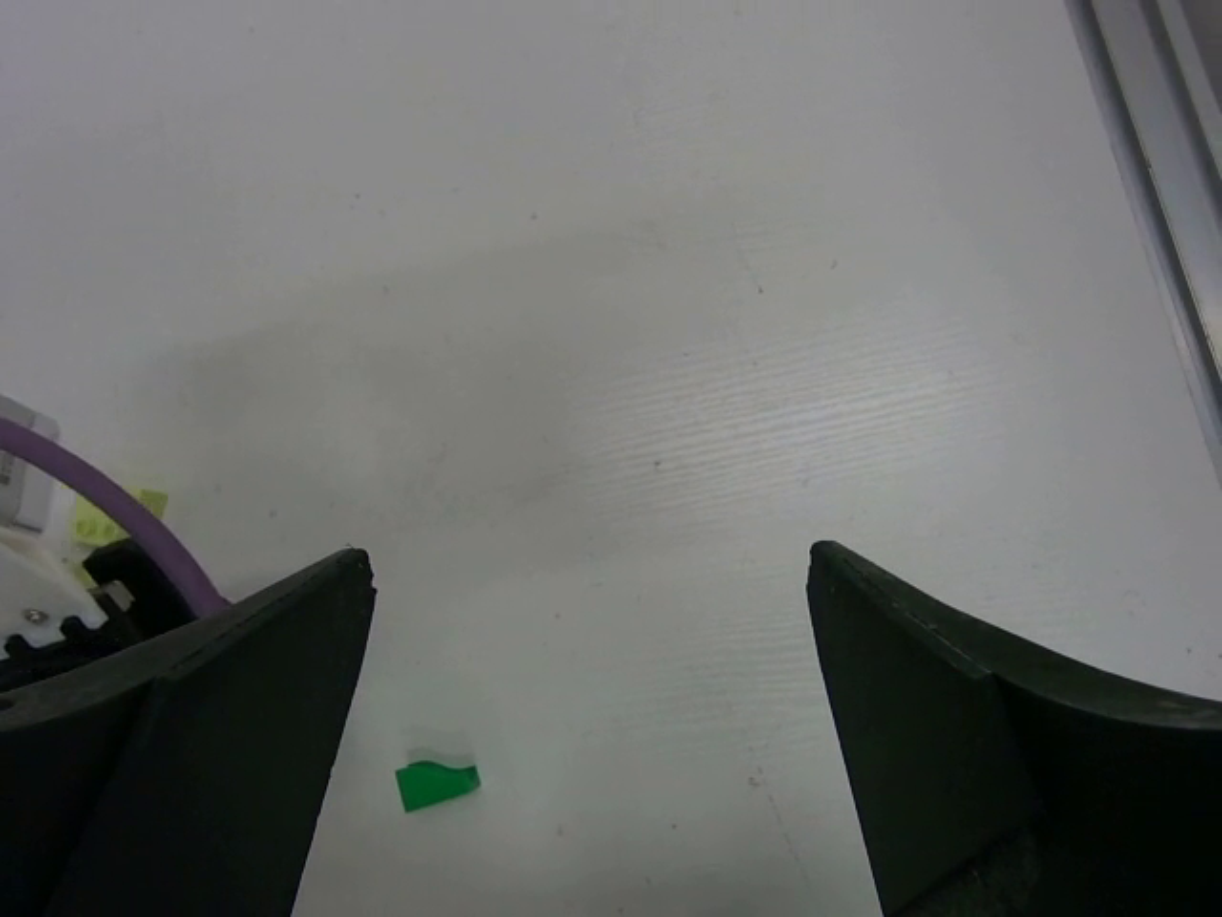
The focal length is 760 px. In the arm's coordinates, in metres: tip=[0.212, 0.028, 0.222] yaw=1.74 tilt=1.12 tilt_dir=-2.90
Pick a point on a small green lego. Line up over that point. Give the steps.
Small green lego: at (436, 784)
Spot straight below the gripper: (672, 610)
Error right in the picture ≈ -0.106 m
Error up in the picture ≈ -0.075 m
Picture right, in the arm's axes = (cos(yaw), sin(yaw)) = (cos(1.74), sin(1.74)) = (-0.168, 0.986)
Picture up, in the arm's axes = (-sin(yaw), cos(yaw)) = (-0.986, -0.168)
Move = error right × picture right + error up × picture up = -0.106 × (-0.168, 0.986) + (-0.075) × (-0.986, -0.168) = (0.092, -0.092) m
New position = tip + move = (0.212, 0.028) + (0.092, -0.092) = (0.304, -0.064) m
Length of the move = √(0.092² + (-0.092)²) = 0.130 m
Lined up before moving (within 0.02 m)? 0.130 ≥ 0.02, so no
